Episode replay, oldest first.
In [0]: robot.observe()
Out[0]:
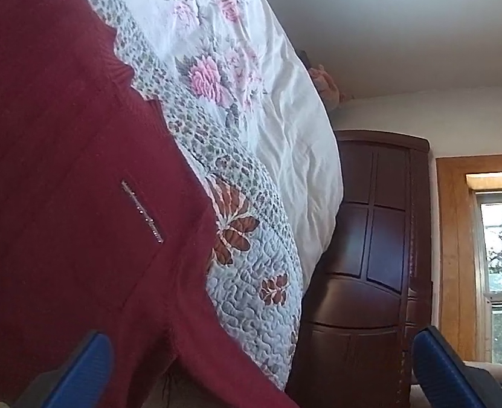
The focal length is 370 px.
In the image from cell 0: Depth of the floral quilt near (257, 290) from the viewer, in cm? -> Maybe 64.2 centimetres.
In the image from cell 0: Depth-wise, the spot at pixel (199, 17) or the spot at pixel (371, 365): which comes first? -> It looks like the spot at pixel (199, 17) is nearer.
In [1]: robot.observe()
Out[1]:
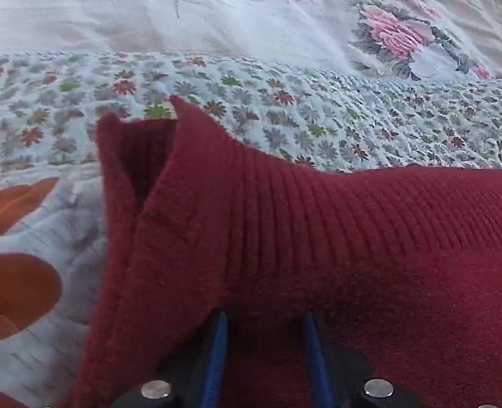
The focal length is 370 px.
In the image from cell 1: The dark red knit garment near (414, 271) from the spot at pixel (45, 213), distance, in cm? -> I get 14.3 centimetres.
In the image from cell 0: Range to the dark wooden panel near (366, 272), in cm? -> The depth is 125.2 centimetres.
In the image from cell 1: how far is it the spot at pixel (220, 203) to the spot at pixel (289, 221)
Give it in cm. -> Roughly 2.6 centimetres.
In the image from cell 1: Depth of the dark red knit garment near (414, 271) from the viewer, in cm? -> Maybe 13.3 centimetres.
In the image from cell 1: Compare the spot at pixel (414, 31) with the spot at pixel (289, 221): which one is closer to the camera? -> Should be the spot at pixel (289, 221).
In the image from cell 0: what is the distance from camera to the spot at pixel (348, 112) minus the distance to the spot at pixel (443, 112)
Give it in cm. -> It's 32.0 centimetres farther away.
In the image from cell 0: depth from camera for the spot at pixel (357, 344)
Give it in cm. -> 109.0 centimetres or so.
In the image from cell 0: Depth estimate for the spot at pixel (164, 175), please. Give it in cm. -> About 40.3 centimetres.
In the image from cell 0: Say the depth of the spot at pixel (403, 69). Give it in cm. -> 191.6 centimetres or so.
